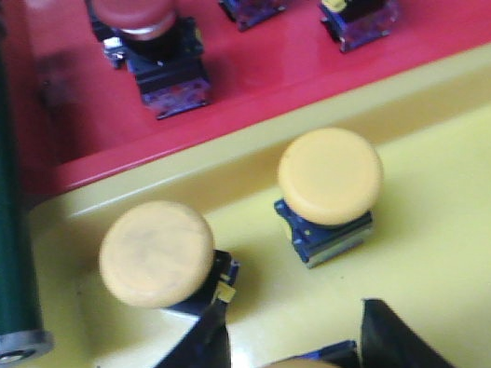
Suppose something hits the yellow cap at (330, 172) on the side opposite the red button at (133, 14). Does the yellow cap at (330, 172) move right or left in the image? left
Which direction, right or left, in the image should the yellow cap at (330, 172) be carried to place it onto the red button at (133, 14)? left
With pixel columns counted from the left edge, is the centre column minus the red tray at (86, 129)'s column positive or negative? positive
